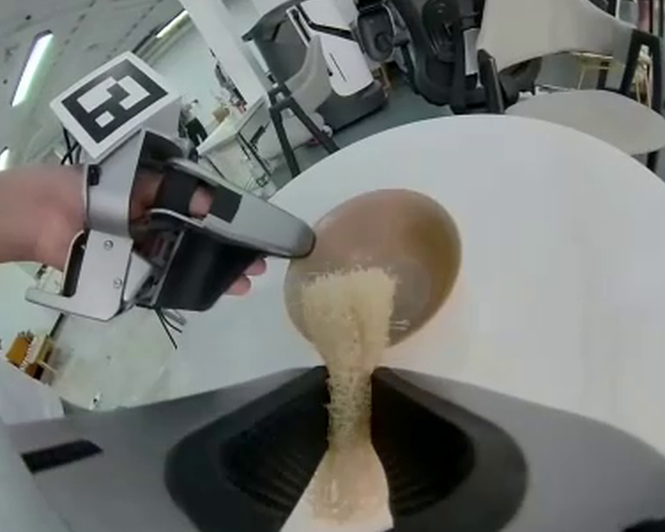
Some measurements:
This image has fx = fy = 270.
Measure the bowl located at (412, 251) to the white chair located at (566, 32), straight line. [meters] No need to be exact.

The bowl located at (412, 251) and the white chair located at (566, 32) sit about 0.93 meters from each other.

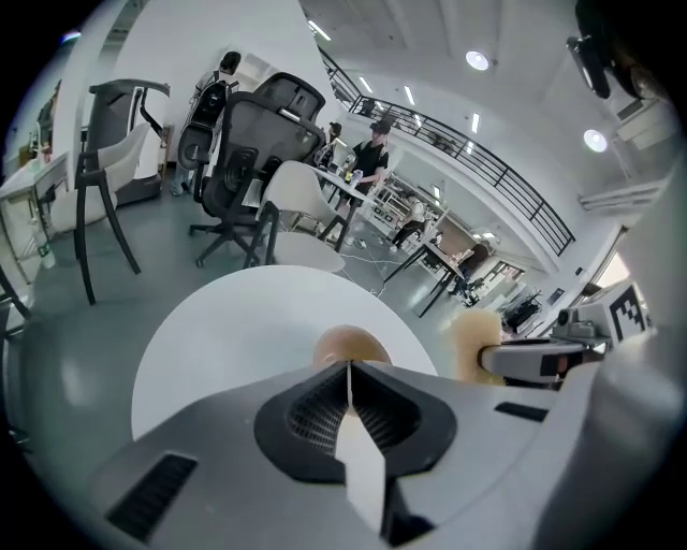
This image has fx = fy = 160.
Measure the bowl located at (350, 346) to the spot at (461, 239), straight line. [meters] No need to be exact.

The bowl located at (350, 346) and the spot at (461, 239) sit about 5.15 meters from each other.

